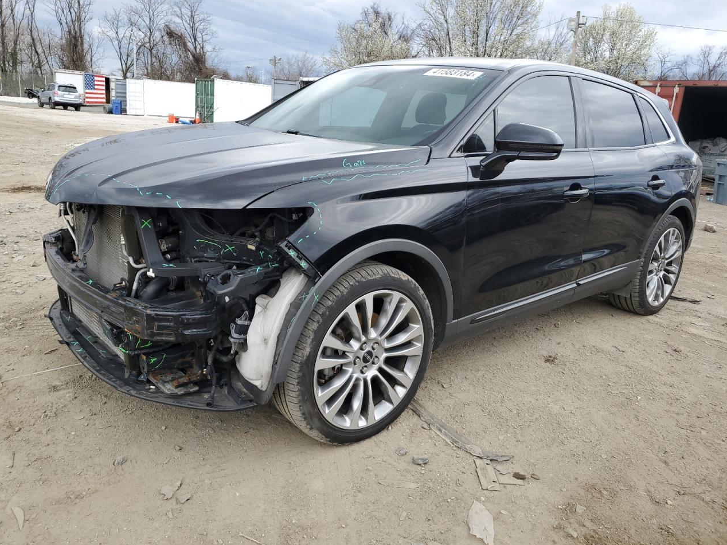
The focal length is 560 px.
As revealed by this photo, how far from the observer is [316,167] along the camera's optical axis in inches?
94.3

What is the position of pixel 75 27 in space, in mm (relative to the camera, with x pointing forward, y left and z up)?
(62954, 32152, 27440)

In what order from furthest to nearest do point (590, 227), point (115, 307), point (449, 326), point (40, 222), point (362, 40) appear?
point (362, 40) → point (40, 222) → point (590, 227) → point (449, 326) → point (115, 307)

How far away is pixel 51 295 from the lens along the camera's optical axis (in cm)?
419

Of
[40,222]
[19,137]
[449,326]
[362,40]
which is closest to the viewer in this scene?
[449,326]

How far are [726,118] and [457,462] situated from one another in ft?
64.4

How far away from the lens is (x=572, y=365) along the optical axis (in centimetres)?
372

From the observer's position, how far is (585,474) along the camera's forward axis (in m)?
2.62

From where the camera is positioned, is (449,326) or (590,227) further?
(590,227)

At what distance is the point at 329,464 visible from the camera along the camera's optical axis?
8.44ft

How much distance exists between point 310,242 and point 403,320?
0.72m

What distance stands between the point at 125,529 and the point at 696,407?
3083 millimetres

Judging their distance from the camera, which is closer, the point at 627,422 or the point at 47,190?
the point at 47,190

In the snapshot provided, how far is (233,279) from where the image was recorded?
216cm

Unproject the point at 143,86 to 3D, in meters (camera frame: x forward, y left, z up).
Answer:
(41.01, 16.06, 13.53)

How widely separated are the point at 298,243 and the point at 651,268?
3.44m

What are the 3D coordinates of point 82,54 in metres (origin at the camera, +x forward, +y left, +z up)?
(62.95, 31.45, 24.43)

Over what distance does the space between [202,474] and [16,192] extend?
6.93m

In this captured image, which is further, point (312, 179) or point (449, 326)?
point (449, 326)

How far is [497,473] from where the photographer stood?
2.59 meters

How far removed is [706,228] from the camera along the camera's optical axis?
29.2 feet

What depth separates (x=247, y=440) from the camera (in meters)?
2.71

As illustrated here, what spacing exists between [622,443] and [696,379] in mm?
1134
